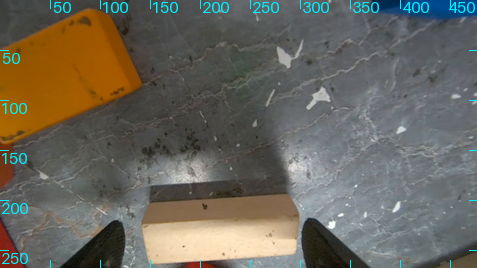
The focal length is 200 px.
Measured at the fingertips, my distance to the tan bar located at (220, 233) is 0.005 m.
